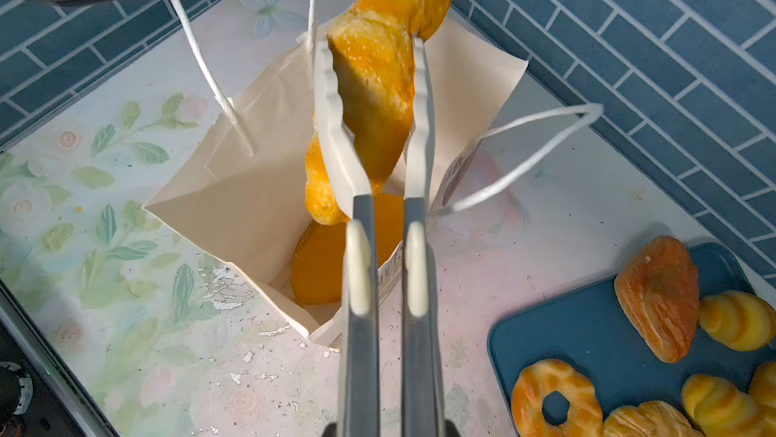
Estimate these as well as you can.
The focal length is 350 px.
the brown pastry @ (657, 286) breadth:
9.4 centimetres
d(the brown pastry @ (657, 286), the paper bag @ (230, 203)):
48.8 centimetres
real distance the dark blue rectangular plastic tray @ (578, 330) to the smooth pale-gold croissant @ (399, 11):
43.2 centimetres
